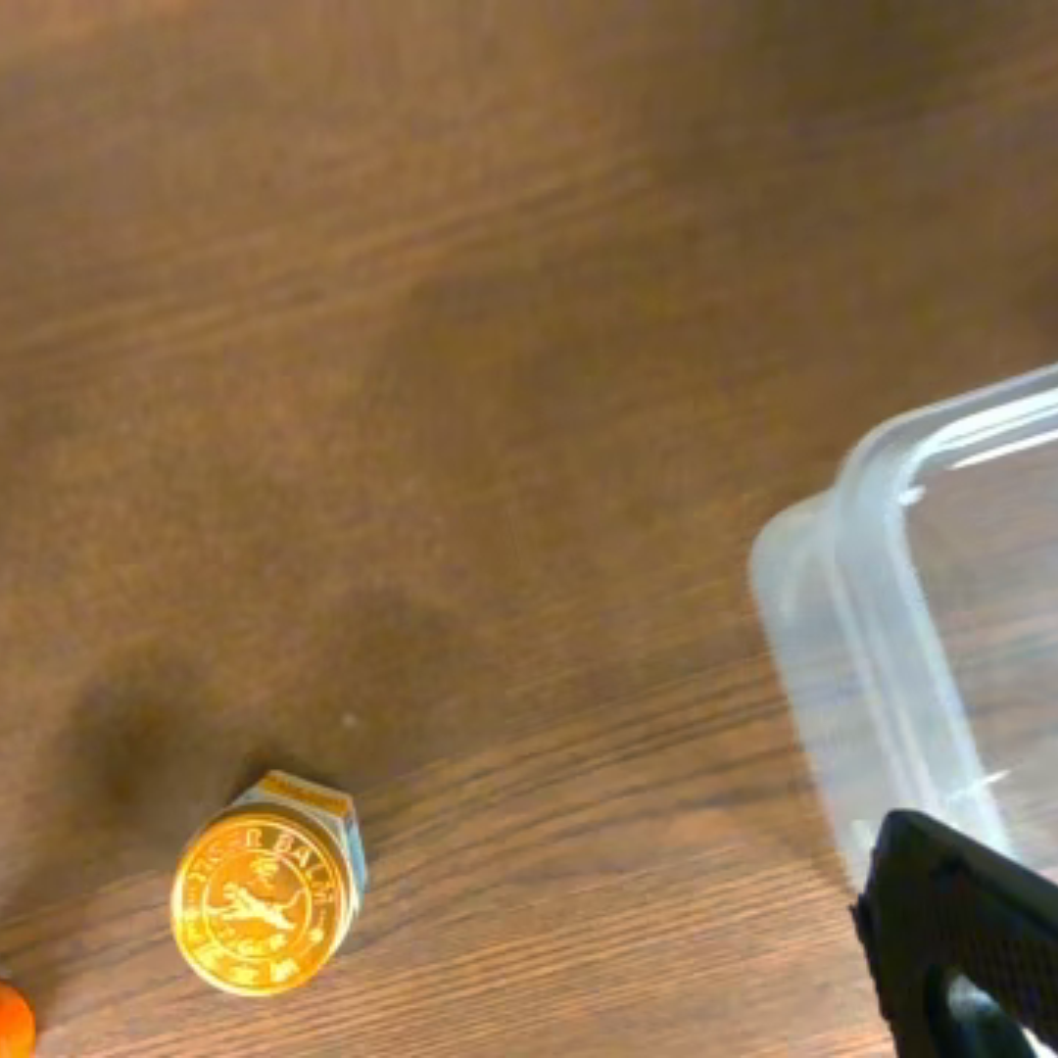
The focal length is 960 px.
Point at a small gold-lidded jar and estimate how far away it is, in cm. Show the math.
Position in the image: (271, 871)
Opposite edges: (182, 858), (355, 915)
Size in pixels = sqrt((355 - 182)^2 + (915 - 858)^2) = 182 px
Real size ≈ 4.0 cm
Distance = focal length * real size / size in pixels = 960 * 4.0 / 182 = 21.1 cm
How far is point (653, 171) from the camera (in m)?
0.275
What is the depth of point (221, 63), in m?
0.286
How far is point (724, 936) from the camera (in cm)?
25.2
